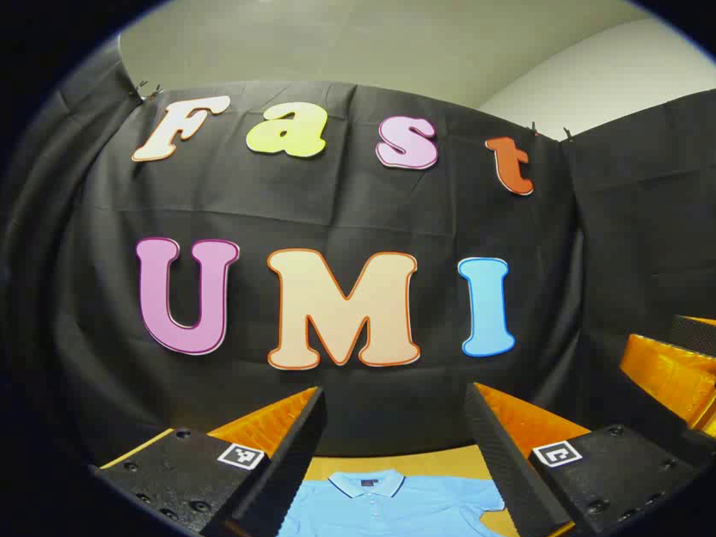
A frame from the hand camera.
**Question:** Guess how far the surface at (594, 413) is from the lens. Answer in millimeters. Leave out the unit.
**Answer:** 428

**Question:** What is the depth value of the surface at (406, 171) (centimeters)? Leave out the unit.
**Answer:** 73.7

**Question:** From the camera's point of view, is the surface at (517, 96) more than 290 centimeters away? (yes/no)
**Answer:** no

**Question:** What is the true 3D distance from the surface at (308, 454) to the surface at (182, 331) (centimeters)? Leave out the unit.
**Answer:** 58.2

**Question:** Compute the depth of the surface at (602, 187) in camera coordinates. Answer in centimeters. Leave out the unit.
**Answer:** 57.2

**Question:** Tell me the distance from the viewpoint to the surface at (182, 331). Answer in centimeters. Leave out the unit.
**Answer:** 52.8

